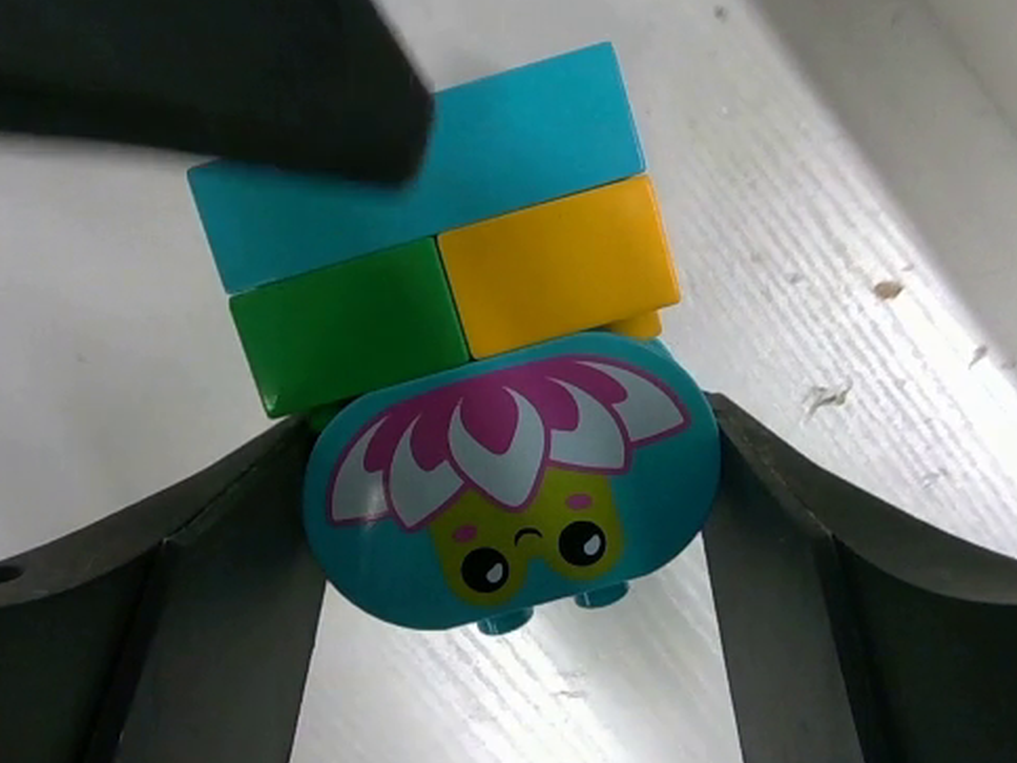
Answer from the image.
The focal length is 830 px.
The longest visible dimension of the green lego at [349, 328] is 1 inch.
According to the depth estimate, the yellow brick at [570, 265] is 4 inches from the camera.
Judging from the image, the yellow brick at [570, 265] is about 1 inch long.
